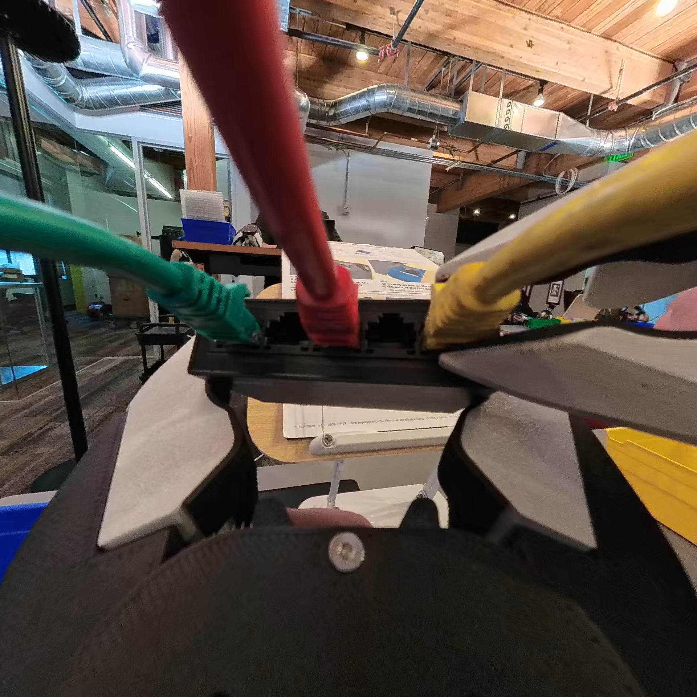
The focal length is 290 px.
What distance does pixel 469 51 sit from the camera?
2.562 m

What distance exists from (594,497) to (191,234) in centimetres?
162.7

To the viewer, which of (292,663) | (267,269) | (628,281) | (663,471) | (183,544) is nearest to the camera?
(292,663)

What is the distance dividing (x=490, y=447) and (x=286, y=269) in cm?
39.7

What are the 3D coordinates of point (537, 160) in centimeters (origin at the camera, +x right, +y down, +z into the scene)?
(310.1, -308.4, 480.0)

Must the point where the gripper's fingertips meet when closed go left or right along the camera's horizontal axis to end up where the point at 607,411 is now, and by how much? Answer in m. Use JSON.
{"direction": "right", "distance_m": 0.047}

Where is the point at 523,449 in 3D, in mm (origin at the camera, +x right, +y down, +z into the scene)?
(42, 24, 70)

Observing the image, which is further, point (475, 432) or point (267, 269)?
point (267, 269)

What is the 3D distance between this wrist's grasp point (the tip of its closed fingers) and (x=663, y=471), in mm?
560

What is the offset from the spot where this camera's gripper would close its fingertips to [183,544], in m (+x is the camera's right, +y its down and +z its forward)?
(-0.034, 0.050, -0.083)

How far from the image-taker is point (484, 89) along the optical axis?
3.391 m

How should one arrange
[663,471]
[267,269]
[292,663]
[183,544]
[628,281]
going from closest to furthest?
[292,663] → [183,544] → [628,281] → [663,471] → [267,269]

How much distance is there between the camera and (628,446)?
1.498 feet

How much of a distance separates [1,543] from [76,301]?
6.433 metres

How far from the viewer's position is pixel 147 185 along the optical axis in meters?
4.018

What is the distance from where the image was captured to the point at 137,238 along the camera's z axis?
15.547ft

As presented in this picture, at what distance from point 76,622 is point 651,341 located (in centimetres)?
10.1

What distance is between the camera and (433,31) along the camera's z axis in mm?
2424

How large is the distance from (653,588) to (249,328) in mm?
93

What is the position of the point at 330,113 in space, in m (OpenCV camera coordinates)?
(-0.188, -2.417, 3.006)

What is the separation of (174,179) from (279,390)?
5706 mm

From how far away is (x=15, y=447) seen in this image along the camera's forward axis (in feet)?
5.651

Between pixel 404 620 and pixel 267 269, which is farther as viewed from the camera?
pixel 267 269

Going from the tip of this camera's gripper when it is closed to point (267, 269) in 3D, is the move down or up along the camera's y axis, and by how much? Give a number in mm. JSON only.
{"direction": "up", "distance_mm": 387}

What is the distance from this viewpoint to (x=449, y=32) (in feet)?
8.057

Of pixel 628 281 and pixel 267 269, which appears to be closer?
pixel 628 281

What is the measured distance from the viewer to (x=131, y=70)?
2.163 metres
